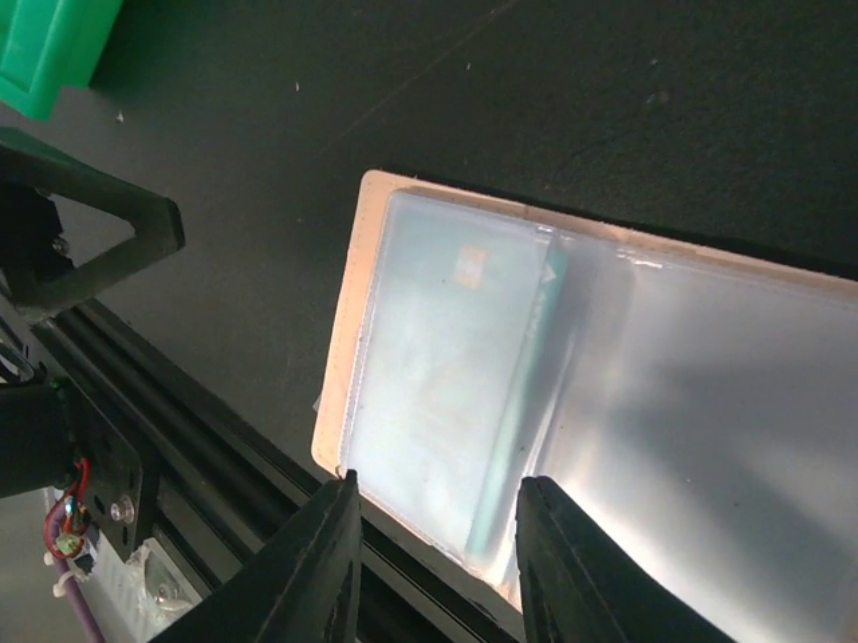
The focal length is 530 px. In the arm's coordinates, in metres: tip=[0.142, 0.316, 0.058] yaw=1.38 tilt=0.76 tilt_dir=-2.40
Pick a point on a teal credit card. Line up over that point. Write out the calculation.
Teal credit card: pixel (448, 362)
Where the gripper would land: (542, 453)
Offset right in the picture ≈ -0.028 m
Offset up in the picture ≈ 0.021 m
Picture right, in the arm's axes = (cos(yaw), sin(yaw)) = (cos(1.38), sin(1.38)) = (0.190, 0.982)
Picture up, in the arm's axes = (-sin(yaw), cos(yaw)) = (-0.982, 0.190)
Move = offset right × picture right + offset up × picture up = -0.028 × (0.190, 0.982) + 0.021 × (-0.982, 0.190) = (-0.026, -0.024) m
Target = tip + move = (0.142, 0.316) + (-0.026, -0.024) = (0.116, 0.292) m
Length of the move = √((-0.026)² + (-0.024)²) = 0.035 m
Lined up before moving (within 0.02 m)? 0.035 ≥ 0.02, so no
